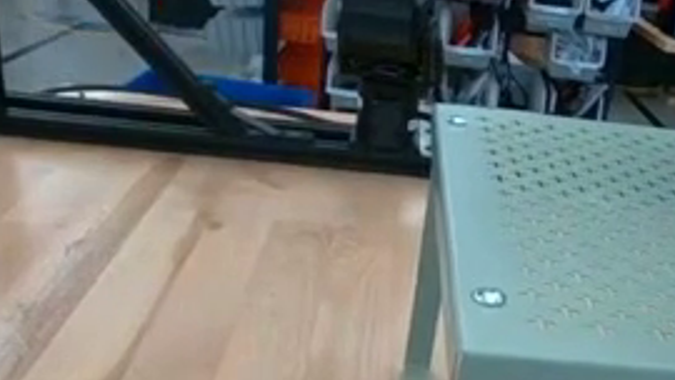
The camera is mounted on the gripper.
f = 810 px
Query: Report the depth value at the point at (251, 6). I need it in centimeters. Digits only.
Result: 287.0
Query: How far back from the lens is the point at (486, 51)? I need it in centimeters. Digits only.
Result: 238.5
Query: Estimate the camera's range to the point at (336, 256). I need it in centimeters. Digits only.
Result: 59.0
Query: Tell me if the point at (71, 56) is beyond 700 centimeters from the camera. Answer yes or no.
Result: no
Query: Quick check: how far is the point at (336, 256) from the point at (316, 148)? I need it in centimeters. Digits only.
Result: 19.1
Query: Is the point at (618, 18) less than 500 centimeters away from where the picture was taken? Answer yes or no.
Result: yes
